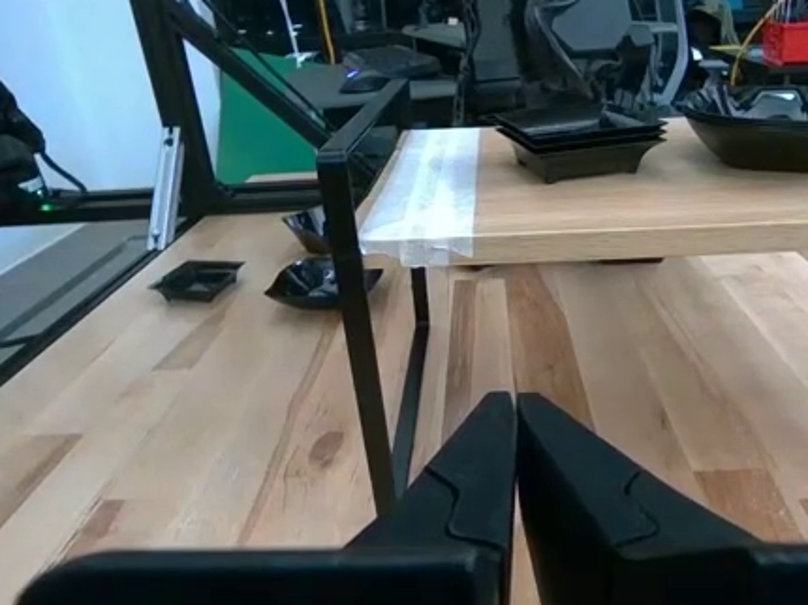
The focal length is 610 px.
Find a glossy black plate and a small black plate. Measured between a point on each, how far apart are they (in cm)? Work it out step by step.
Glossy black plate: at (303, 288), depth: about 49.8 cm
Small black plate: at (198, 280), depth: about 54.5 cm
Offset in the image plane: about 10.7 cm
Depth offset = 54.5 - 49.8 = 4.7 cm
Distance = sqrt(offset in the image plane^2 + depth offset^2) = sqrt(10.7^2 + 4.7^2) = 11.7 cm
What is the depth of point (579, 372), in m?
0.40
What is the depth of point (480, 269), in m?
0.56
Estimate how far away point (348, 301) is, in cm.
24.0
